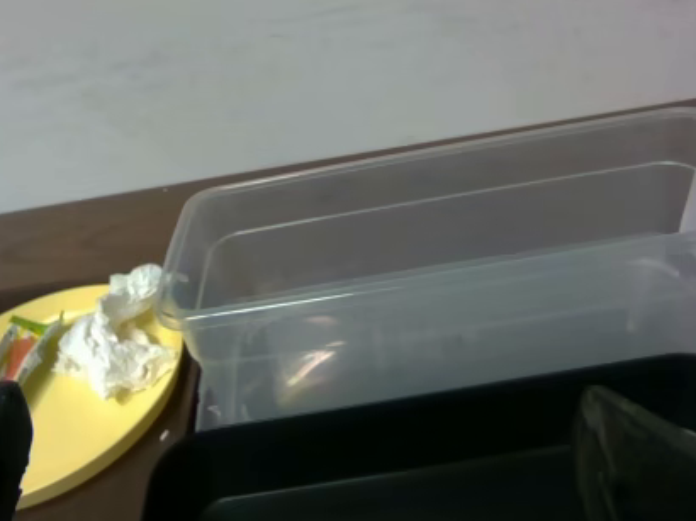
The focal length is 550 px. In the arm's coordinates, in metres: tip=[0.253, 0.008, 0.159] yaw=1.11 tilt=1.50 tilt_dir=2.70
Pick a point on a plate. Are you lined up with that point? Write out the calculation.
Plate: pixel (89, 428)
Where the gripper would land if lowered straight down: below the image
Offset right in the image ≈ -0.157 m
Offset up in the image ≈ 0.160 m
Image right, in the arm's axes = (cos(yaw), sin(yaw)) = (cos(1.11), sin(1.11)) = (0.445, 0.896)
Image up, in the arm's axes = (-sin(yaw), cos(yaw)) = (-0.896, 0.445)
Move = offset right * image right + offset up * image up = -0.157 * (0.445, 0.896) + 0.160 * (-0.896, 0.445) = (-0.213, -0.069) m
Goal = tip + move = (0.253, 0.008) + (-0.213, -0.069) = (0.040, -0.061) m
Distance to move = sqrt((-0.213)^2 + (-0.069)^2) = 0.224 m
Lined up (within 0.02 m)? 0.224 >= 0.02, so no
